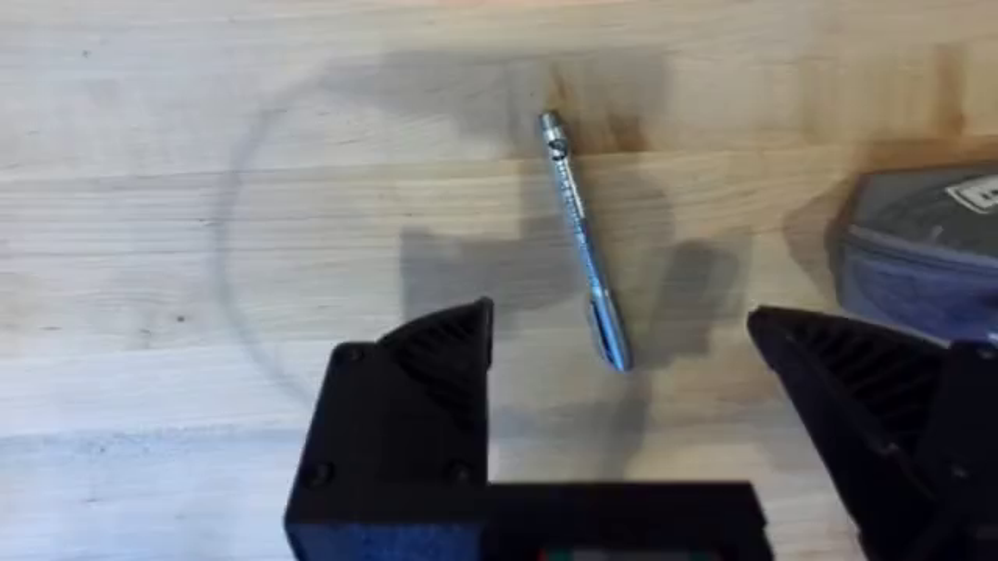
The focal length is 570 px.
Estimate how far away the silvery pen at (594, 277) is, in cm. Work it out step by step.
True span ≈ 14.3 cm
Edge pixels: (544, 112), (622, 370)
Apparent span = sqrt((622 - 544)^2 + (370 - 112)^2) = 270 px
Depth = focal length * true span / apparent span = 570 * 14.3 / 270 = 30.2 cm
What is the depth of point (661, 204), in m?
0.30
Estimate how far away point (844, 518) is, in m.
0.34
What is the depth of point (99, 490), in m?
0.32
